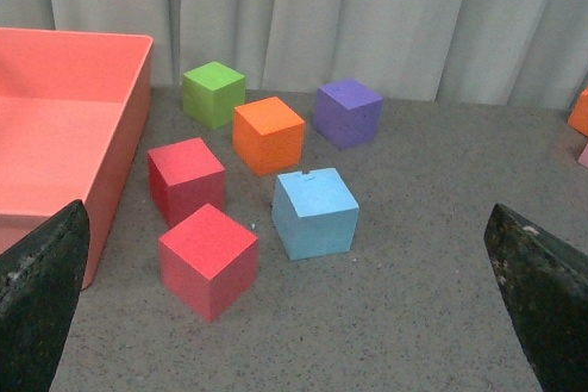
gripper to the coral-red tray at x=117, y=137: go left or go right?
left
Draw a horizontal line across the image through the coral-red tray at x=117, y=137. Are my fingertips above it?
no
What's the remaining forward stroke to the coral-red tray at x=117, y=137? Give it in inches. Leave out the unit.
12.2
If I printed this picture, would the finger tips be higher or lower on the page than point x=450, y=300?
higher
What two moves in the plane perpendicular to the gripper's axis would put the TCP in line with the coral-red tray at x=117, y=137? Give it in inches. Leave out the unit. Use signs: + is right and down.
-5.0, 6.5
